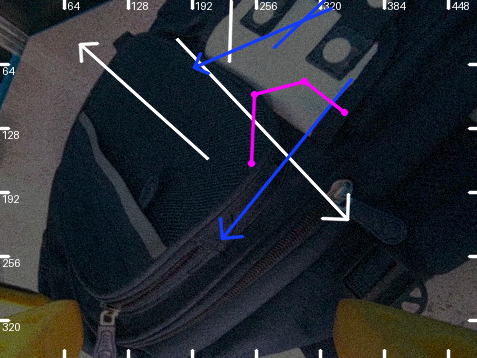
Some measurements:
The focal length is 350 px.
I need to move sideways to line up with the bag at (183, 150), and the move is 14 mm left.
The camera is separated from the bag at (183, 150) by 218 mm.
